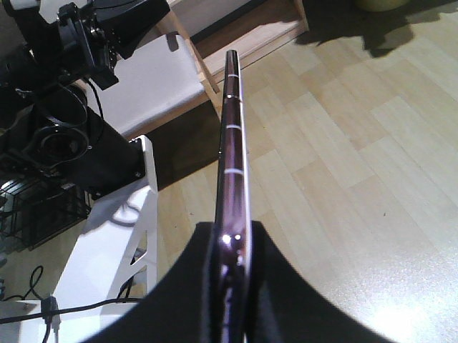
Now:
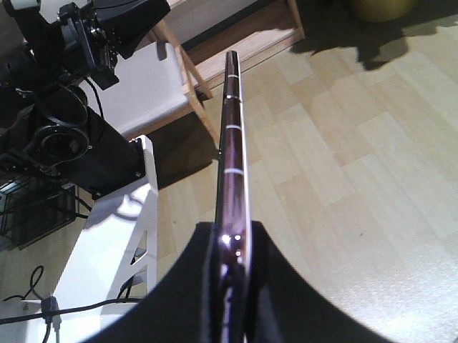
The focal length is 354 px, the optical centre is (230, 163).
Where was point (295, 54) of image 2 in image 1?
[301, 45]
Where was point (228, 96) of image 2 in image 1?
moved
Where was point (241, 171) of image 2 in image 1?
moved
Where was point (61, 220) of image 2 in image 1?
[71, 219]
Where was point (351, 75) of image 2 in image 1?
[358, 62]
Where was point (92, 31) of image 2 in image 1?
moved
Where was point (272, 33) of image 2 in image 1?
[276, 26]
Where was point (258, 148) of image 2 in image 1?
[271, 137]
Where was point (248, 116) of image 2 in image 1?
[258, 107]
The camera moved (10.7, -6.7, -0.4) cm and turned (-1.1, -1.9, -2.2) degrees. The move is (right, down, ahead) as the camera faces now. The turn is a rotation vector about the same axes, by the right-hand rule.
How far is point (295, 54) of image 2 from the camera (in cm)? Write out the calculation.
In image 1: (301, 45)
Lens distortion: small
Corrected for the turn = (301, 45) rotated by (1.1, 1.9, 2.2) degrees = (318, 40)
Shift in x = 318 - 295 = 23 px
Pixels from centre = 318 - 230 = 88 px
Depth = (focal length * move right - pixels from centre * move ahead) / shift = (354 * 10.7 - 88 * (-0.4)) / 23 = (3787.8 - (-35.2)) / 23 = 3823 / 23 = 166.2 cm
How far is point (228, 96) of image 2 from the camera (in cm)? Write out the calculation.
In image 1: it moved, so can't triangulate
Depth ≈ 16.4 cm
